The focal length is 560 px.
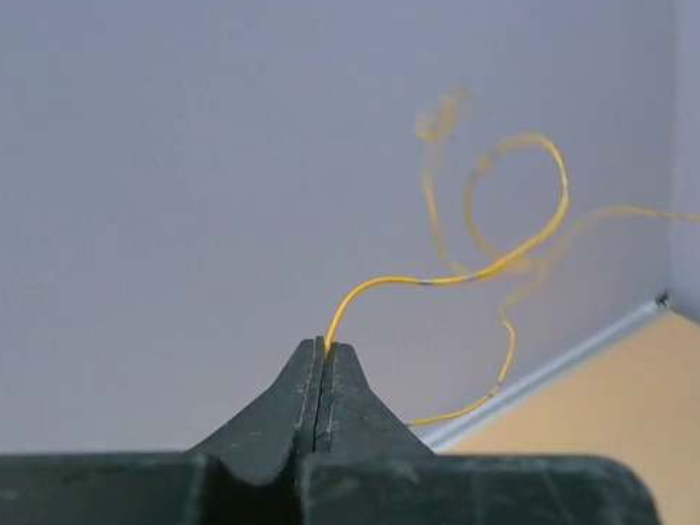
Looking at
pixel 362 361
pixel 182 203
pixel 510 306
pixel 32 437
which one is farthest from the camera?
pixel 510 306

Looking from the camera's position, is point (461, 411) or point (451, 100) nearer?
point (451, 100)

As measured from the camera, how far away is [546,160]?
654mm

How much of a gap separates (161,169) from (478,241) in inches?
14.47

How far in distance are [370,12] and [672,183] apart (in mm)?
504

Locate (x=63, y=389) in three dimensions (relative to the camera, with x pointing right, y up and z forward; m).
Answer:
(-0.277, -0.123, 0.534)

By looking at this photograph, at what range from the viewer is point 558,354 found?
0.819 metres

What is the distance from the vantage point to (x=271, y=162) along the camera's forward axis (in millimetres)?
522

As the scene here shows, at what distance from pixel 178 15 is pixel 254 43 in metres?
0.063

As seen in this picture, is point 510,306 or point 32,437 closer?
point 32,437

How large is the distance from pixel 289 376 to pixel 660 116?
28.92 inches

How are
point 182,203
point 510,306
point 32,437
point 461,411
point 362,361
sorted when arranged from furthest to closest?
point 461,411
point 510,306
point 362,361
point 32,437
point 182,203

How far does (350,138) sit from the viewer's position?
543 millimetres

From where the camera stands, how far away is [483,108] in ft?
1.933

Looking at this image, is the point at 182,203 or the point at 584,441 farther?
the point at 584,441

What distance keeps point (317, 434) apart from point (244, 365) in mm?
544

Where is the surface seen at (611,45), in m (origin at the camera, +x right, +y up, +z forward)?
(0.287, 0.238, 0.621)

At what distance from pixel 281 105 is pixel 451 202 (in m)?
0.225

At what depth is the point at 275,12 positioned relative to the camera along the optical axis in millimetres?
468

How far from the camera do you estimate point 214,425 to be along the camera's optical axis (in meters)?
0.627

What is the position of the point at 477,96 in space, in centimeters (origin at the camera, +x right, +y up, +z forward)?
(13.0, 16.9, 58.1)

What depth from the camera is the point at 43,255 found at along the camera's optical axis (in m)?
0.473

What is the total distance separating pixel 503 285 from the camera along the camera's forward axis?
0.715 m
